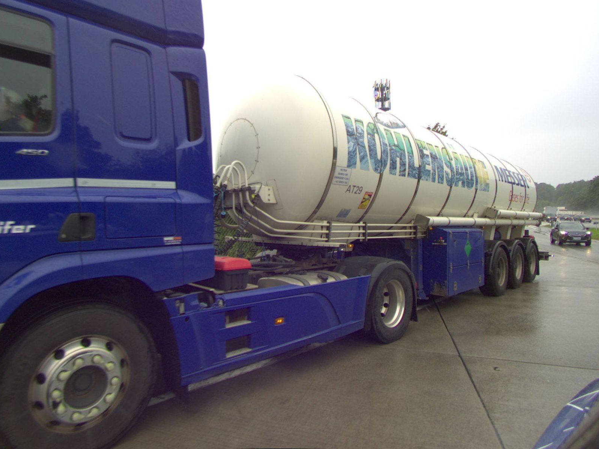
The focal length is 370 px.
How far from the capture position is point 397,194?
5422mm

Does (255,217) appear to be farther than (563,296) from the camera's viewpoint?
No

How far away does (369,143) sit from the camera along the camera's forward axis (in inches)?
187

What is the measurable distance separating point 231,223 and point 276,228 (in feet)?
3.62

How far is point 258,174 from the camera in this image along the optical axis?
4393 mm

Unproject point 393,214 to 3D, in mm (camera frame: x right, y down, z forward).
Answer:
(1434, -142, 5765)

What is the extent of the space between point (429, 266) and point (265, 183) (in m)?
3.57

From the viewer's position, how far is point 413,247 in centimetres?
637

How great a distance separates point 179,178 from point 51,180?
83 centimetres

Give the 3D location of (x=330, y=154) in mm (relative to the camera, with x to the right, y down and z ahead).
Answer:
(352, -764, 4242)

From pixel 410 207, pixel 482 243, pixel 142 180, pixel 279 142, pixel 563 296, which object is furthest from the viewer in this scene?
pixel 563 296

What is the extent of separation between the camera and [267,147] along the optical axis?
14.1 feet

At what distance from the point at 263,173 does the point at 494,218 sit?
19.7 feet

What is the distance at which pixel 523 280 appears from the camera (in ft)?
32.5

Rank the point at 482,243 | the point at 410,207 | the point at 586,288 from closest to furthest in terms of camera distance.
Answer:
the point at 410,207
the point at 482,243
the point at 586,288

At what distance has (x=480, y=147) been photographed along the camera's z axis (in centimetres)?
862

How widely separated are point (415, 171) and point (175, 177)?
394cm

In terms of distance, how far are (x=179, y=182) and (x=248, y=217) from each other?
1319 millimetres

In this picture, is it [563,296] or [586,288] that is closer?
[563,296]

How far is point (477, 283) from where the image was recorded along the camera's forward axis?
7200 millimetres

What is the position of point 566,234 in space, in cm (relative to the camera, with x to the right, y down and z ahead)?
(1864, 66, 2696)

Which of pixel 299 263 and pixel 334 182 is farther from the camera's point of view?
pixel 299 263

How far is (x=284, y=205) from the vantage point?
438 cm
